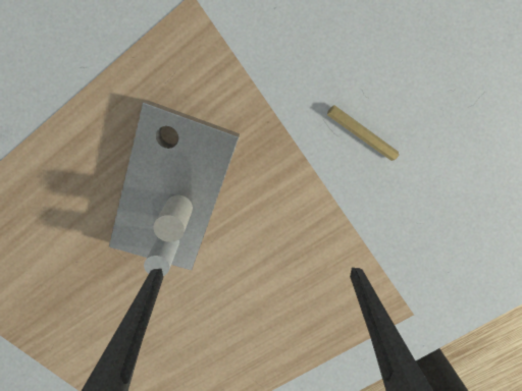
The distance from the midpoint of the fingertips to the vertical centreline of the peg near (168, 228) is 4.8 cm.
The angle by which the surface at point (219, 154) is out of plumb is 90 deg.
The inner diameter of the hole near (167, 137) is 1.3 cm.
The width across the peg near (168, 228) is 1.7 cm.
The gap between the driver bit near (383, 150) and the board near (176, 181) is 5.5 cm.
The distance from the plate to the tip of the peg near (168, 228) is 2.9 cm.
